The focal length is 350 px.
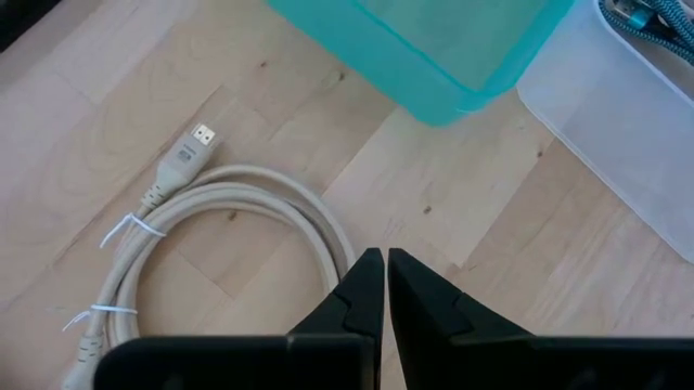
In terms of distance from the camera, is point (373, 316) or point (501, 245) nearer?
point (373, 316)

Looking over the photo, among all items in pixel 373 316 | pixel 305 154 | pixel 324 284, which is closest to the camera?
pixel 373 316

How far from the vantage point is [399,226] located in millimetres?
214

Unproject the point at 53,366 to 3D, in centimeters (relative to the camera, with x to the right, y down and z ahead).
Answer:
(-16.1, 9.2, 18.9)

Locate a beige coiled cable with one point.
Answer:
(233, 211)

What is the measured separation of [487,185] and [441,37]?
104mm

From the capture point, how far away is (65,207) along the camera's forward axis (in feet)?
0.66

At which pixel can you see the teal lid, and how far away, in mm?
(434, 44), 233 mm

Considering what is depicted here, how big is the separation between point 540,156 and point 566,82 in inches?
2.26

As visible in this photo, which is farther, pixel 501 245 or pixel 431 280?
pixel 501 245

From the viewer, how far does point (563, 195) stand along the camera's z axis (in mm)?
225

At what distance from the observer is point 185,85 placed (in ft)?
0.71

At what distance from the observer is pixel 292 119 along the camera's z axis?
0.22 meters

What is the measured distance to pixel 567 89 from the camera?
0.24m

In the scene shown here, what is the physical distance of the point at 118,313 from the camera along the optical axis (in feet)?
0.58

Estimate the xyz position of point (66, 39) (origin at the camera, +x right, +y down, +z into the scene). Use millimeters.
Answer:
(-177, -99, 216)

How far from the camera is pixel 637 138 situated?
9.25 inches

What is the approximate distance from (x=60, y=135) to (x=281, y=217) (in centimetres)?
14.3

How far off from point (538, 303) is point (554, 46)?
175 millimetres
